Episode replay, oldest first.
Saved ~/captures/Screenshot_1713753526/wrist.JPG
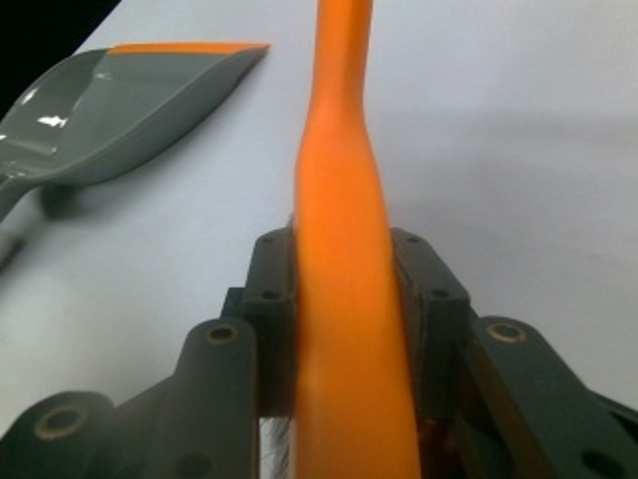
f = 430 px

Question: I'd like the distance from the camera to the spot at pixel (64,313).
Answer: I'd estimate 8.3 inches.

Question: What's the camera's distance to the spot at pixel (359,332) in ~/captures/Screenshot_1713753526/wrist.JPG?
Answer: Close to 3.1 inches.

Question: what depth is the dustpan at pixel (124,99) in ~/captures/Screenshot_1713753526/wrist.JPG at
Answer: It's roughly 11.9 inches from the lens.

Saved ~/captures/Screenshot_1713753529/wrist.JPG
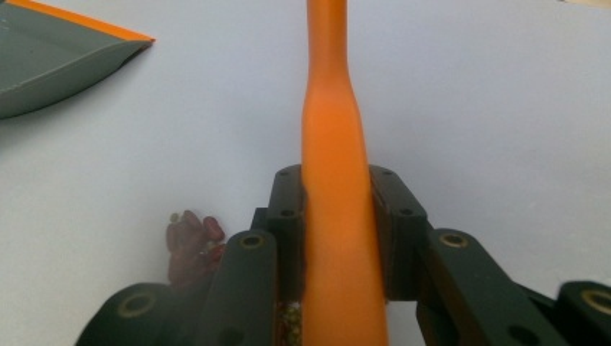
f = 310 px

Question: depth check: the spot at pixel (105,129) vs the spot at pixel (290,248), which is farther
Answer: The spot at pixel (105,129).

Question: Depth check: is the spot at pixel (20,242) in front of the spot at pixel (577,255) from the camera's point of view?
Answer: No.

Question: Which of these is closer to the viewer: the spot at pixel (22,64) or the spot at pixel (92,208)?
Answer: It's the spot at pixel (92,208).

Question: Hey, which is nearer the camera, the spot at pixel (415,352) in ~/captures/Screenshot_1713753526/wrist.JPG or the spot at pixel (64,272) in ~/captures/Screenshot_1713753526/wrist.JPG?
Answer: Pretty sure it's the spot at pixel (415,352) in ~/captures/Screenshot_1713753526/wrist.JPG.

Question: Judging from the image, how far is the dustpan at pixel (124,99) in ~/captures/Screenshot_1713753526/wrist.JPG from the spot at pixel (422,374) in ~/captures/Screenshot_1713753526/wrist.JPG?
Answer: ~11.9 inches

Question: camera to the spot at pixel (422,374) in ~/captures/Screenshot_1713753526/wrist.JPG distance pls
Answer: I'd say 3.0 inches.

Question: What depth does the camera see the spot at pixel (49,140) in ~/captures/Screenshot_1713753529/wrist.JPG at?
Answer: Depth: 8.3 inches.

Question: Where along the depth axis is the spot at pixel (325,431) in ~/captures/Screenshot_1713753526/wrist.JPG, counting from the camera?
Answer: It's 2.8 inches away.

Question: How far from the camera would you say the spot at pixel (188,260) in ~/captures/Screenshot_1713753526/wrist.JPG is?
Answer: Around 7.7 inches.

